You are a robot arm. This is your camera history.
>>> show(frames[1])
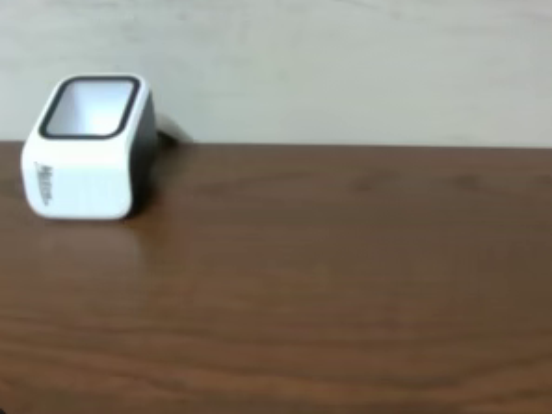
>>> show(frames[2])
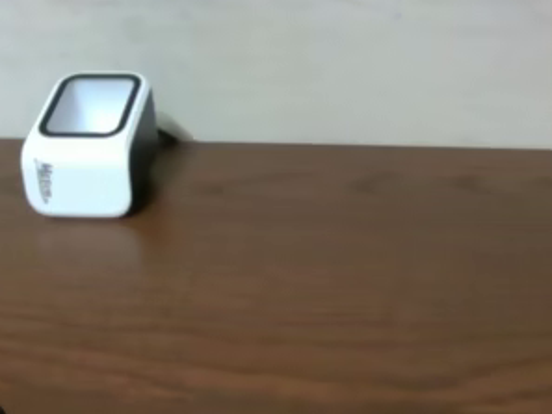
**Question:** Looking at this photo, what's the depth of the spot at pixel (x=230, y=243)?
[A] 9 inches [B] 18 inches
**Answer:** B

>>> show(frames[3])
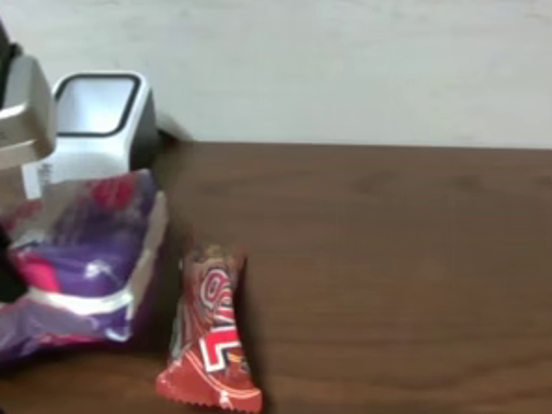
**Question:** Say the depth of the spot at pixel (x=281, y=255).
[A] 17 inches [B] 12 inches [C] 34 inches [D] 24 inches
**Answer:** A

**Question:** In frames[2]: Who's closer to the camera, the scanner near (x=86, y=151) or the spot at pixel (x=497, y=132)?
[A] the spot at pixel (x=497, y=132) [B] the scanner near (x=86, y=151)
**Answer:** B

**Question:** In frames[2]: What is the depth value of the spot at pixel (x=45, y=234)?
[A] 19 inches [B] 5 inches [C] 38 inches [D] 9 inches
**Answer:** A

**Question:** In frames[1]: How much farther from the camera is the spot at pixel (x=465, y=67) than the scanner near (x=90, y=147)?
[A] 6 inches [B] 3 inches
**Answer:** B

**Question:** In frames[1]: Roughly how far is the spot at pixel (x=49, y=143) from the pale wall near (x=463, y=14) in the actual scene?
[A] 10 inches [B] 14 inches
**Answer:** B

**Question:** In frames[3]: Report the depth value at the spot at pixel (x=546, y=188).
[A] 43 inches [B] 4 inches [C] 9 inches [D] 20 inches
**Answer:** D

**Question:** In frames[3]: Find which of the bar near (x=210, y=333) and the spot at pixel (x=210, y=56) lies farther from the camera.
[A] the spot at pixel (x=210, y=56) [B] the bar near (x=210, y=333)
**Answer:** A

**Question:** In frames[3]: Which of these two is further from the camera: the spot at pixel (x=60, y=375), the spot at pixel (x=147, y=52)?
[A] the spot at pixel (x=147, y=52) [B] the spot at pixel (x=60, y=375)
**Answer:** A

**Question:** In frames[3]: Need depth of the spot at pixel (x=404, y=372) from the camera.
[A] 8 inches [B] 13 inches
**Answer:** B

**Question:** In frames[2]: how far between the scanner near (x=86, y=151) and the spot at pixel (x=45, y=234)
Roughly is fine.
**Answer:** 3 inches

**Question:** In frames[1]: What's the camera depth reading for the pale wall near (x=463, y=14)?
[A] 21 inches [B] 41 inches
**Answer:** A

